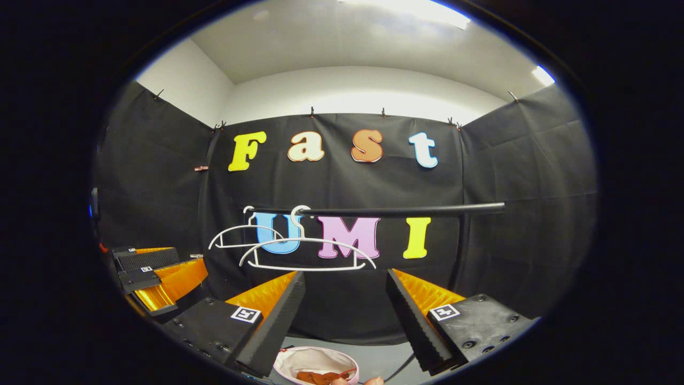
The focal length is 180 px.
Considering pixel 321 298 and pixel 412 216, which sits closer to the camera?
pixel 412 216

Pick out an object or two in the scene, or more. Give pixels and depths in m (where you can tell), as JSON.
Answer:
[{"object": "black cable", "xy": [403, 366]}, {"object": "black rail", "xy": [379, 212], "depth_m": 0.280}, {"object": "grey floor", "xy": [379, 361]}, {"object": "reddish-brown garment", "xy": [319, 377]}]

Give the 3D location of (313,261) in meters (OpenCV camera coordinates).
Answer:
(-0.175, 0.434, 0.933)

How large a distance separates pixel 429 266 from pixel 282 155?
4.090 feet

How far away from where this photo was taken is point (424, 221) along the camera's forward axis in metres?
0.94

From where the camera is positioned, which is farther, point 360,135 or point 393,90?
point 393,90

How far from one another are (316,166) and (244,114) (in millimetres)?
1281

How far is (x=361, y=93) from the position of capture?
4.580 feet

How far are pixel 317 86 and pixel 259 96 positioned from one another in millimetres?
691

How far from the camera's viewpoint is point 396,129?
41.16 inches

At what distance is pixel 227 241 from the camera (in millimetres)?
886

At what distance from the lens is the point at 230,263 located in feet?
2.85

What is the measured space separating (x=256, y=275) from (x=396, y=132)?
1409 millimetres

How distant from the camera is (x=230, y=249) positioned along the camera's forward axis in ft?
2.90

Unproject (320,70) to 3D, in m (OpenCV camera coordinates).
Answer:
(-0.281, -1.790, 1.539)

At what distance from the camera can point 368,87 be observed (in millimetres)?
1422

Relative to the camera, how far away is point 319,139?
3.446ft

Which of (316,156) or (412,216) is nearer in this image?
(412,216)
